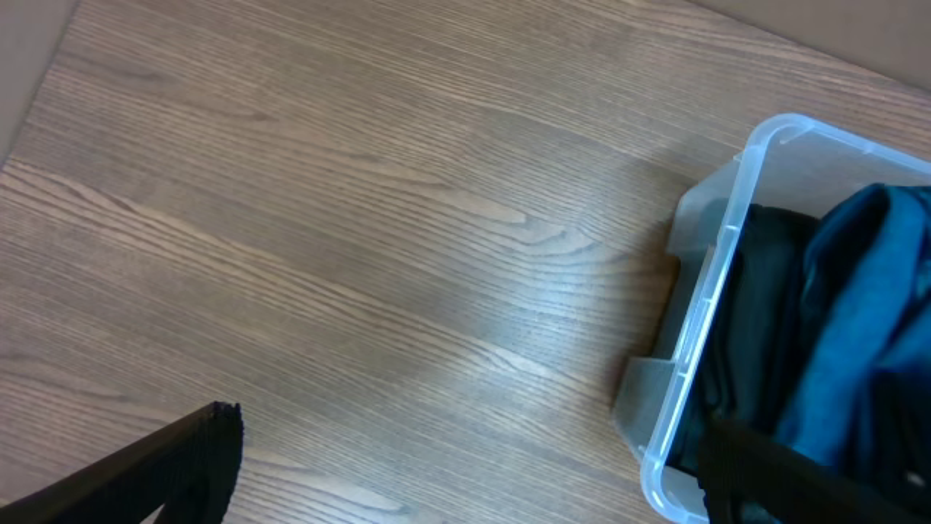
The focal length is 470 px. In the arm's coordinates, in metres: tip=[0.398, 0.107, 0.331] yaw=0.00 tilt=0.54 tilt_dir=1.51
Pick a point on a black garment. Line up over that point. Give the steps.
Black garment: pixel (738, 390)
Spot straight below the gripper: (452, 330)
Gap right in the picture ≈ 0.197 m
Gap up in the picture ≈ -0.033 m
Picture right, in the arm's axes = (cos(yaw), sin(yaw)) = (cos(0.00), sin(0.00)) = (1.000, 0.000)
Picture up, in the arm's axes = (-sin(yaw), cos(yaw)) = (0.000, 1.000)
Move = gap right * picture right + gap up * picture up = 0.197 * (1.000, 0.000) + (-0.033) * (0.000, 1.000) = (0.197, -0.033) m
New position = tip + move = (0.398, 0.107) + (0.197, -0.033) = (0.595, 0.074) m
Length of the move = sqrt(0.197^2 + (-0.033)^2) = 0.200 m
Lined up to begin with (within 0.02 m)? 0.200 >= 0.02, so no
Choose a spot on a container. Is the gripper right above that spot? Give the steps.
Container: pixel (806, 165)
Spot straight below the gripper: (452, 330)
Gap right in the picture ≈ 0.259 m
Gap up in the picture ≈ 0.130 m
Picture right, in the arm's axes = (cos(yaw), sin(yaw)) = (cos(0.00), sin(0.00)) = (1.000, 0.000)
Picture up, in the arm's axes = (-sin(yaw), cos(yaw)) = (0.000, 1.000)
Move = gap right * picture right + gap up * picture up = 0.259 * (1.000, 0.000) + 0.130 * (0.000, 1.000) = (0.259, 0.130) m
New position = tip + move = (0.398, 0.107) + (0.259, 0.130) = (0.657, 0.237) m
Length of the move = sqrt(0.259^2 + 0.130^2) = 0.290 m
Lined up (within 0.02 m)? 0.290 >= 0.02, so no
